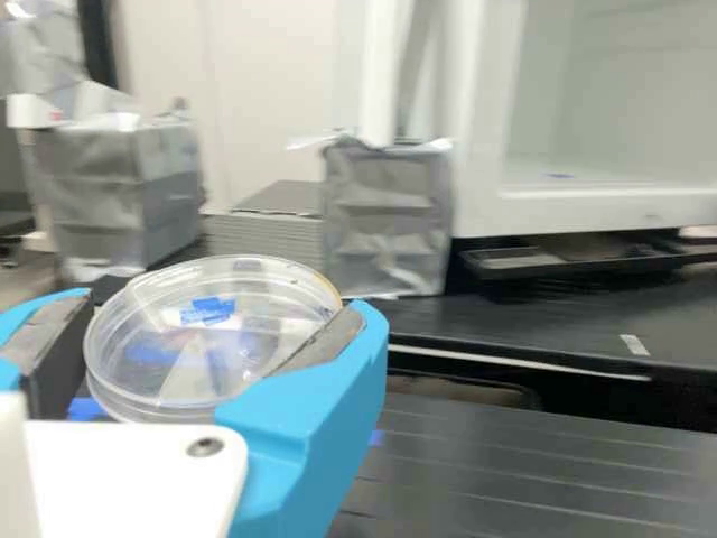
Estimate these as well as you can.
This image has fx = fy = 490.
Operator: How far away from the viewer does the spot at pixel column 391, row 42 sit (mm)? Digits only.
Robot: 320
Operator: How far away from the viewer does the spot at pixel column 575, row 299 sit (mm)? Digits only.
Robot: 387
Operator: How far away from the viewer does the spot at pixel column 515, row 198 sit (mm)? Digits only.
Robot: 398
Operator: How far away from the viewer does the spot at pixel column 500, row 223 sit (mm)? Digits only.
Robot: 400
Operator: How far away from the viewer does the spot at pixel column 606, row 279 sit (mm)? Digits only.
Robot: 426
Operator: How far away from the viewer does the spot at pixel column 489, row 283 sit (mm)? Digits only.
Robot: 414
